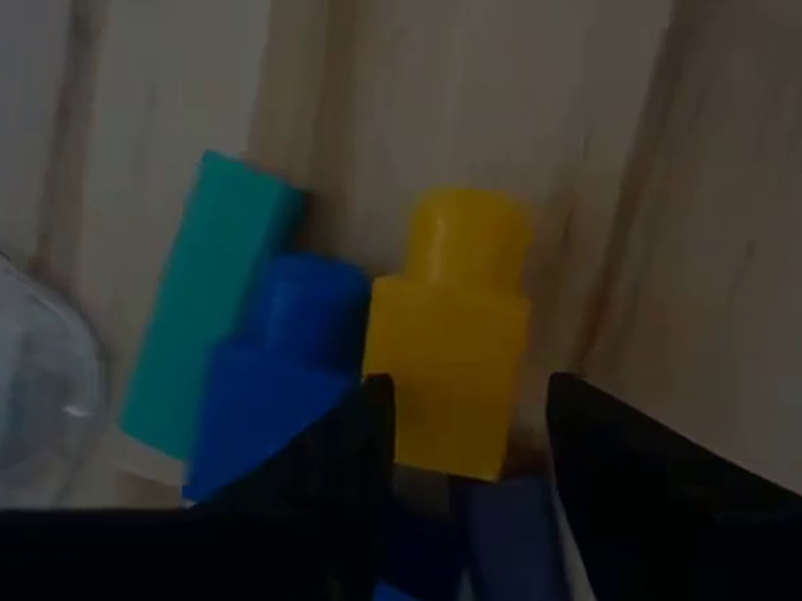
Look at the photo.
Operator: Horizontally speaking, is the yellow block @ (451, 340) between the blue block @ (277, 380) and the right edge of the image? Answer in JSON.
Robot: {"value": "yes"}
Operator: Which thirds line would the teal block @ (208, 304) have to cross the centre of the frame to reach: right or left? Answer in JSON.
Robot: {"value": "right"}
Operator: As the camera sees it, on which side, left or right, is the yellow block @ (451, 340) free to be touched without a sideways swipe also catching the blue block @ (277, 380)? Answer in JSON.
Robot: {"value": "right"}
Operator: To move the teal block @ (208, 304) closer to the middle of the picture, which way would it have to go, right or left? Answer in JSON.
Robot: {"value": "right"}
